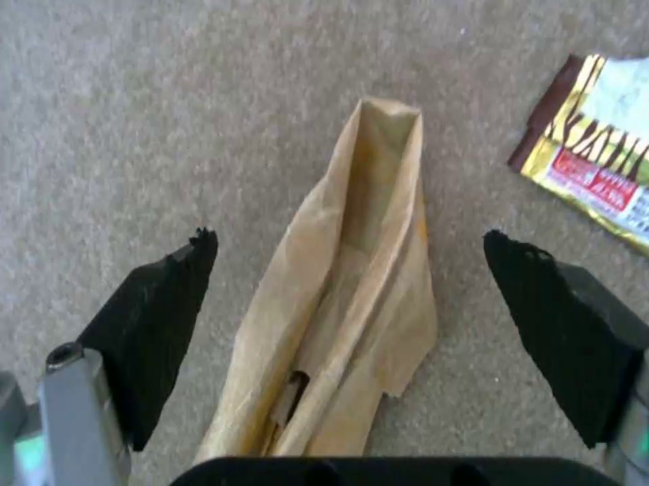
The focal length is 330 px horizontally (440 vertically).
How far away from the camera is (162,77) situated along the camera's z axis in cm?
22.6

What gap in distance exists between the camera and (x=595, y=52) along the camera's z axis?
17.4 cm

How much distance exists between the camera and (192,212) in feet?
0.673

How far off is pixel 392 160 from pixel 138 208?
0.541 feet

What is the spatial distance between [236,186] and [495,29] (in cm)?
16.5

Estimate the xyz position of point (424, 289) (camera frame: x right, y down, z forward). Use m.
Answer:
(0.047, 0.016, 0.156)

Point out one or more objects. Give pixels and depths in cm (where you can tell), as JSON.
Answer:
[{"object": "shiny snack wrapper", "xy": [595, 183], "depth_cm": 15.6}, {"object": "tan paper", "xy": [351, 296]}]

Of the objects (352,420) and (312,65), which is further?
(312,65)

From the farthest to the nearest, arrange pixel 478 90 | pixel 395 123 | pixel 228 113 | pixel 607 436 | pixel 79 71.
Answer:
pixel 79 71
pixel 228 113
pixel 478 90
pixel 395 123
pixel 607 436

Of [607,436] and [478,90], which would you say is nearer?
[607,436]

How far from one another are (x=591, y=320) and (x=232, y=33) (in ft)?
0.736

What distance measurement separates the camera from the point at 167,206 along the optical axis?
0.209m

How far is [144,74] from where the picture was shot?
22.9 cm

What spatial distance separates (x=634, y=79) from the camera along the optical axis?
0.150 metres

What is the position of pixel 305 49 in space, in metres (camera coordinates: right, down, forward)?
(-0.012, -0.093, 0.208)

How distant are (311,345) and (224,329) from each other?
0.189 ft

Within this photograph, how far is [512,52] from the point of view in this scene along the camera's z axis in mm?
183

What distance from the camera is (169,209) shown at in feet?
0.683
